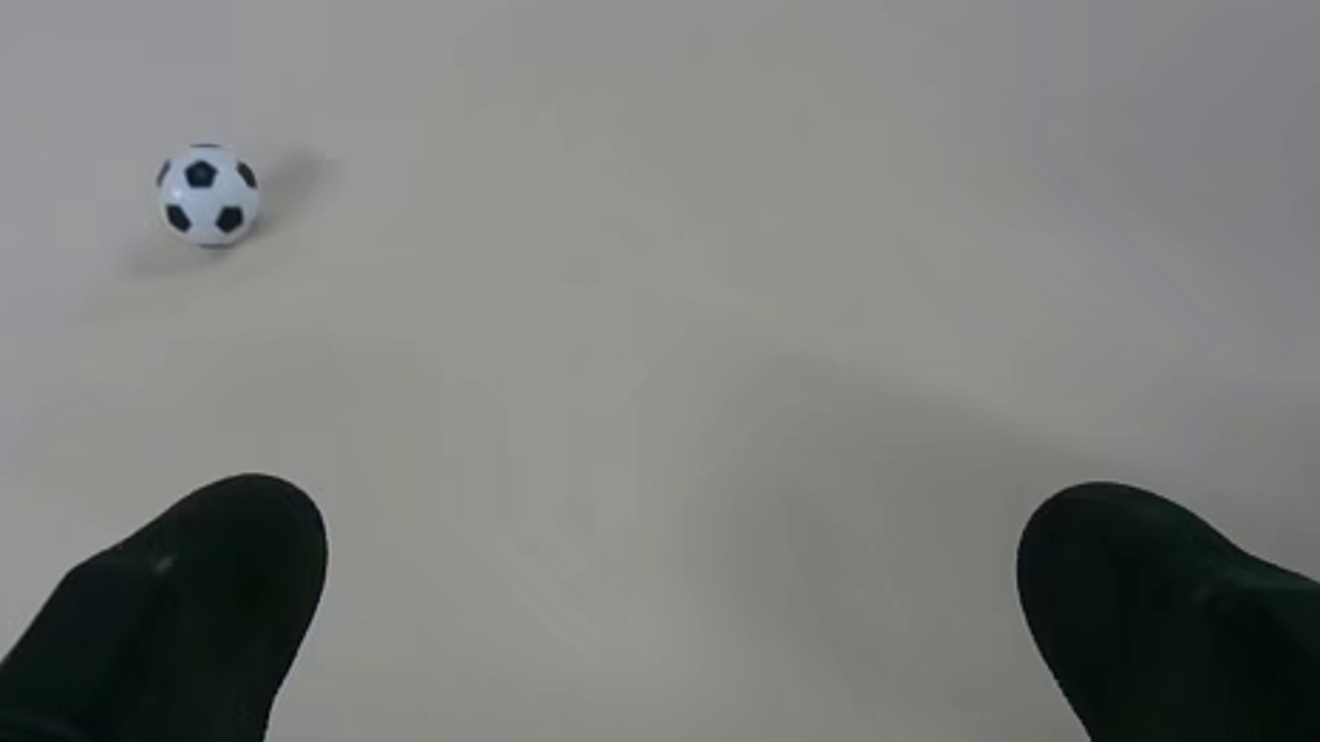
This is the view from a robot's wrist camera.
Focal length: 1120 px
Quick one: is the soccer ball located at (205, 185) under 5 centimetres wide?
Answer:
Yes
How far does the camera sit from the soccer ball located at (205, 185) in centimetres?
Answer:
26.7 centimetres
